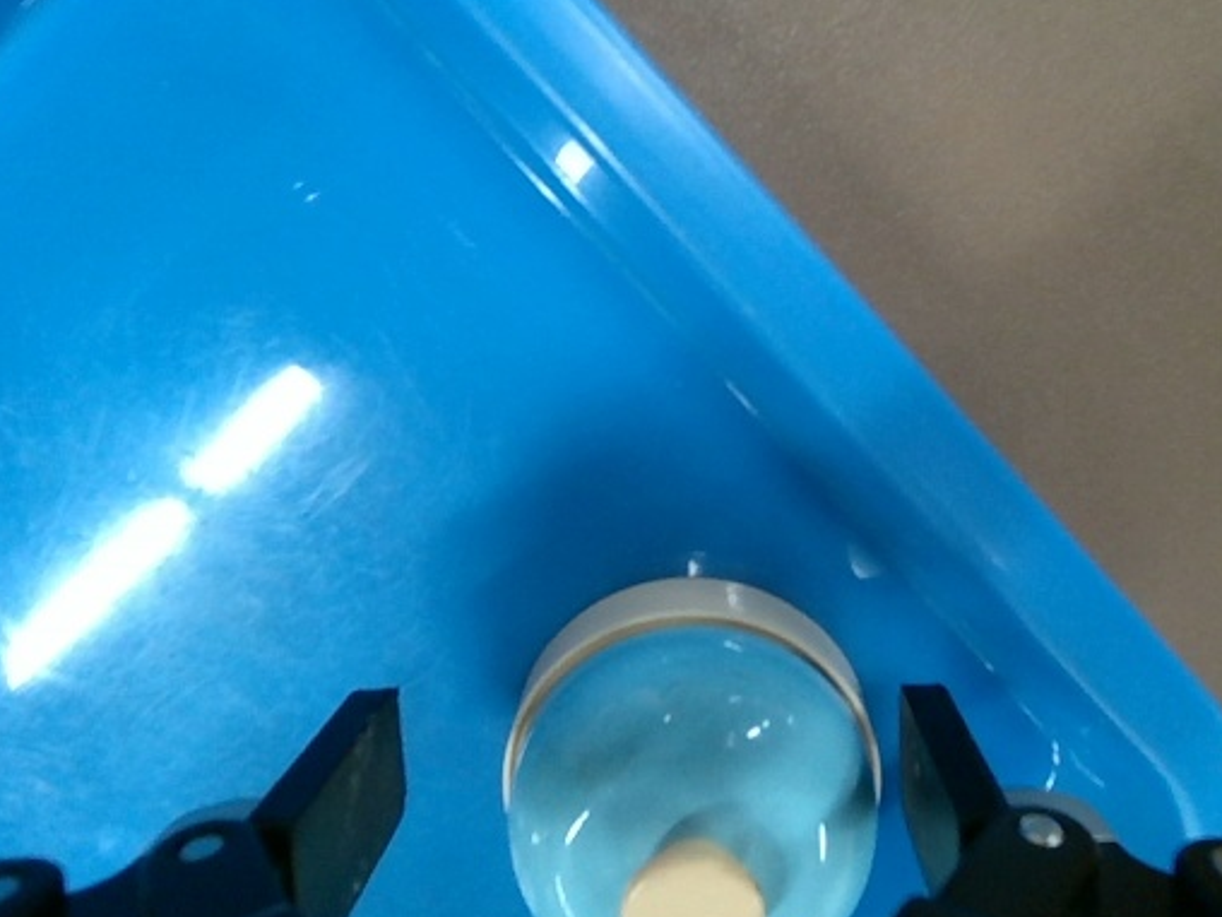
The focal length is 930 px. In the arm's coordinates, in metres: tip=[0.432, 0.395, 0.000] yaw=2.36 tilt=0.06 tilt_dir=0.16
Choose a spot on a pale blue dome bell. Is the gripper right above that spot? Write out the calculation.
Pale blue dome bell: pixel (686, 754)
Going straight down, the gripper lands at: (649, 711)
Error right in the picture ≈ 0.008 m
Error up in the picture ≈ 0.009 m, after correcting for the viewing angle (in raw pixels, the point is below the landing spot)
Picture right, in the arm's axes = (cos(yaw), sin(yaw)) = (cos(2.36), sin(2.36)) = (-0.710, 0.704)
Picture up, in the arm's axes = (-sin(yaw), cos(yaw)) = (-0.704, -0.710)
Move = error right × picture right + error up × picture up = 0.008 × (-0.710, 0.704) + 0.009 × (-0.704, -0.710) = (-0.012, -0.001) m
New position = tip + move = (0.432, 0.395) + (-0.012, -0.001) = (0.420, 0.394) m
Length of the move = √((-0.012)² + (-0.001)²) = 0.012 m
Lined up (within 0.02 m)? 0.012 < 0.02, so yes
